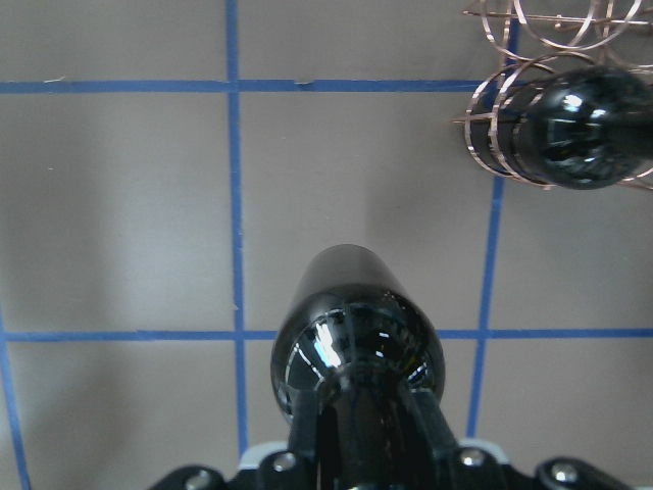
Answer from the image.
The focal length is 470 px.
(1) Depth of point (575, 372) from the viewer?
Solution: 492 millimetres
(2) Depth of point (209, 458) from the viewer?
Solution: 510 millimetres
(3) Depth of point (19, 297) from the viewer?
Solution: 460 millimetres
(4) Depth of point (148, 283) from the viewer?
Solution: 459 millimetres
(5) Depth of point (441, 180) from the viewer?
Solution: 439 millimetres
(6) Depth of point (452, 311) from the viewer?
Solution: 472 millimetres
